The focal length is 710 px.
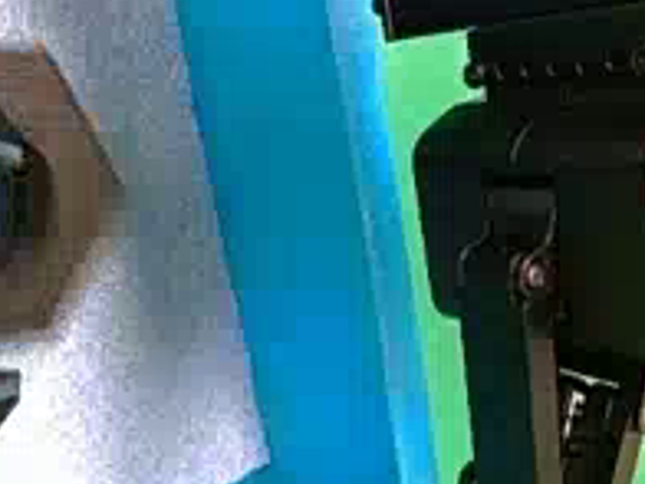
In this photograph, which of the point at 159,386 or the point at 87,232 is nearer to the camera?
the point at 87,232

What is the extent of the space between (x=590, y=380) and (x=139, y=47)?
21.5 centimetres

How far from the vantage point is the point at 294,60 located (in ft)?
0.814

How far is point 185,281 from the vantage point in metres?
0.304

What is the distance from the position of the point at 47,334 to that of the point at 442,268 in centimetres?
15.9

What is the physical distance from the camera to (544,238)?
0.128 m

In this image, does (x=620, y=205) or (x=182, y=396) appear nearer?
(x=620, y=205)

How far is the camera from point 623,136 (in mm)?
115

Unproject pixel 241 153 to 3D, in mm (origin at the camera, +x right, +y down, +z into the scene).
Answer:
(-32, -35, 286)

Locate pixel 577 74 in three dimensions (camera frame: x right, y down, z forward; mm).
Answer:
(47, -31, 132)

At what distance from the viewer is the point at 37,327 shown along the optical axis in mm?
241

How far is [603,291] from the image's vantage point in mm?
122

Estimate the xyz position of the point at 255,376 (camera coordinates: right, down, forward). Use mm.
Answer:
(-31, 63, 327)

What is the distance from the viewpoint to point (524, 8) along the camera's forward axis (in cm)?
13.5

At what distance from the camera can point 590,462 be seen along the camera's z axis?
14.4 centimetres

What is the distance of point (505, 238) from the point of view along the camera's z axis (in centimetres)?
13.2

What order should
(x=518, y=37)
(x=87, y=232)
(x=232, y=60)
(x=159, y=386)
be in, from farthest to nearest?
(x=159, y=386)
(x=232, y=60)
(x=87, y=232)
(x=518, y=37)

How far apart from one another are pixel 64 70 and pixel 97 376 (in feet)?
0.392

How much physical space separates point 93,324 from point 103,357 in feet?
0.047

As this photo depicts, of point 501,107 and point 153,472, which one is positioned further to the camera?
point 153,472

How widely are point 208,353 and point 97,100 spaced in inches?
4.64

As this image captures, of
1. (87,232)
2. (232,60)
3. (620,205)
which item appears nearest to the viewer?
(620,205)

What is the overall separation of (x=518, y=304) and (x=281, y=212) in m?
0.162
